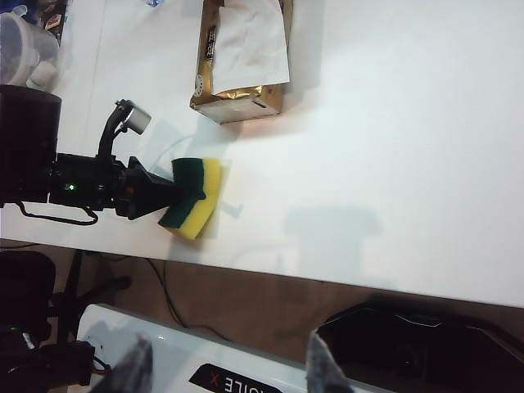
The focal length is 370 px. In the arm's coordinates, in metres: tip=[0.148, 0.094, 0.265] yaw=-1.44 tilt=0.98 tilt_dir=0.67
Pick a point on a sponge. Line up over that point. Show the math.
Sponge: pixel (199, 175)
Spot straight below the gripper: (455, 311)
Error right in the picture ≈ -0.272 m
Error up in the picture ≈ 0.148 m
Picture right, in the arm's axes = (cos(yaw), sin(yaw)) = (cos(-1.44), sin(-1.44)) = (0.130, -0.991)
Picture up, in the arm's axes = (-sin(yaw), cos(yaw)) = (0.991, 0.130)
Move = error right × picture right + error up × picture up = -0.272 × (0.130, -0.991) + 0.148 × (0.991, 0.130) = (0.111, 0.289) m
Goal = tip + move = (0.148, 0.094) + (0.111, 0.289) = (0.259, 0.383) m
Distance to move = √(0.111² + 0.289²) = 0.310 m
Lined up before moving (within 0.02 m)? 0.310 ≥ 0.02, so no
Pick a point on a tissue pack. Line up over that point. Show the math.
Tissue pack: pixel (248, 102)
Spot straight below the gripper: (455, 311)
Error right in the picture ≈ -0.170 m
Error up in the picture ≈ 0.204 m
Picture right, in the arm's axes = (cos(yaw), sin(yaw)) = (cos(-1.44), sin(-1.44)) = (0.130, -0.991)
Picture up, in the arm's axes = (-sin(yaw), cos(yaw)) = (0.991, 0.130)
Move = error right × picture right + error up × picture up = -0.170 × (0.130, -0.991) + 0.204 × (0.991, 0.130) = (0.180, 0.195) m
Goal = tip + move = (0.148, 0.094) + (0.180, 0.195) = (0.328, 0.289) m
Distance to move = √(0.180² + 0.195²) = 0.265 m
Lined up before moving (within 0.02 m)? 0.265 ≥ 0.02, so no
